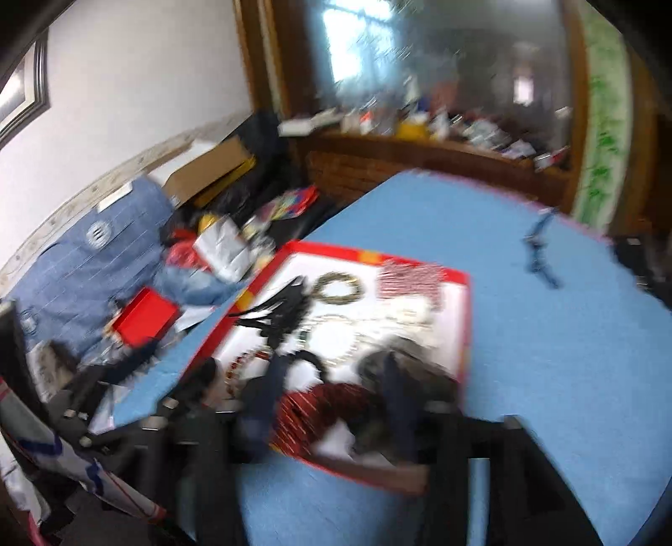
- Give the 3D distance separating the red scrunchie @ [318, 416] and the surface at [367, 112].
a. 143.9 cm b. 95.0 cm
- b. 95.0 cm
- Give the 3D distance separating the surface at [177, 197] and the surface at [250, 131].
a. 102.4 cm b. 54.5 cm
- b. 54.5 cm
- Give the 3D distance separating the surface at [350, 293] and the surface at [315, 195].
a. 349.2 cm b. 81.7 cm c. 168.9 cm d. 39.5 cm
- b. 81.7 cm
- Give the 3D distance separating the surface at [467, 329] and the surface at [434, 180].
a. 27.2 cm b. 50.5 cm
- b. 50.5 cm
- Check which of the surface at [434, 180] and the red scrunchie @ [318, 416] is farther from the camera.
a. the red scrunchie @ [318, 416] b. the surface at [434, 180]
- b. the surface at [434, 180]
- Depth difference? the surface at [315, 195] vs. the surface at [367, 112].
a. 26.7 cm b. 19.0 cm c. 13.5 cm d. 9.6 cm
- a. 26.7 cm
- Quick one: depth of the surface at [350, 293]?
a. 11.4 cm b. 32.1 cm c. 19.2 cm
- b. 32.1 cm
